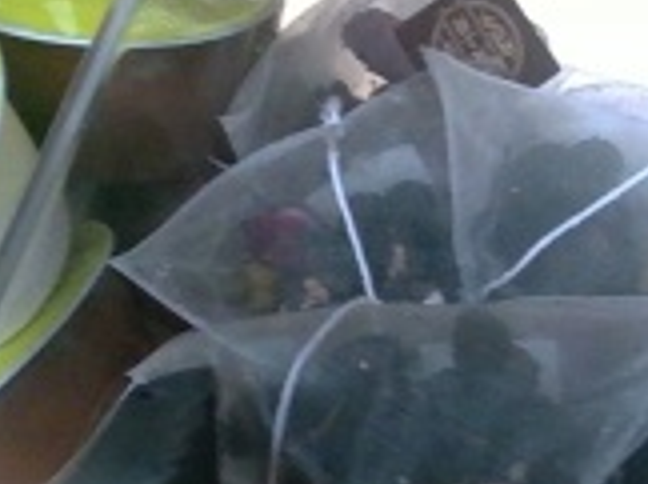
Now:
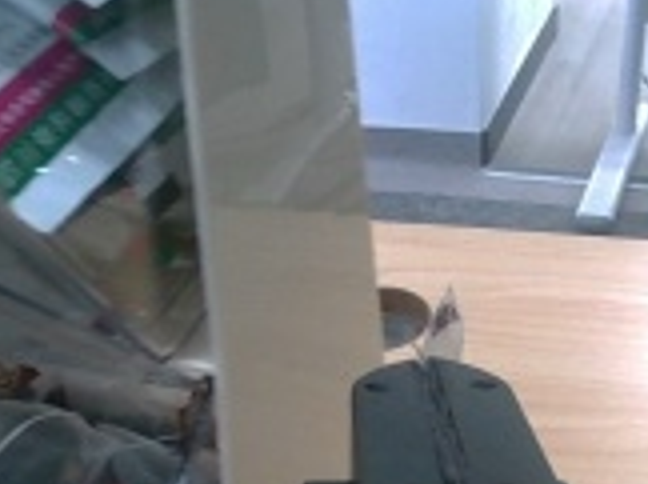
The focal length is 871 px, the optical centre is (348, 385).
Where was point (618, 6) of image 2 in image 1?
out of view
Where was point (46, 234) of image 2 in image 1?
out of view
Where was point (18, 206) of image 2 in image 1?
out of view
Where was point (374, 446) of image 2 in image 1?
on the gripper
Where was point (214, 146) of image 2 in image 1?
out of view
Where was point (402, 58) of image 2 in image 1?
out of view
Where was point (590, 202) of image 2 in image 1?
out of view
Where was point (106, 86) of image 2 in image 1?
out of view
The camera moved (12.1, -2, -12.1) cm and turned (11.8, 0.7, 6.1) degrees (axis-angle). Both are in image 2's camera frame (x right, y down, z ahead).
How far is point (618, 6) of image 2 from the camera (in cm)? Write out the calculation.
In image 1: out of view, so can't triangulate
Depth ≈ 238.6 cm
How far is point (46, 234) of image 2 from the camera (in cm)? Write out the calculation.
In image 1: out of view, so can't triangulate
Depth ≈ 14.2 cm
